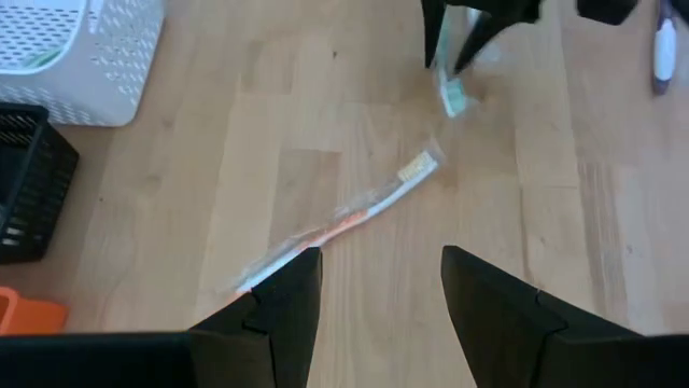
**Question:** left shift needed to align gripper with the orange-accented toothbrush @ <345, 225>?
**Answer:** Yes.

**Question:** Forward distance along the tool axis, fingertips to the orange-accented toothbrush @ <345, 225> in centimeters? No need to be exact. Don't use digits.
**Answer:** Fourteen centimetres.

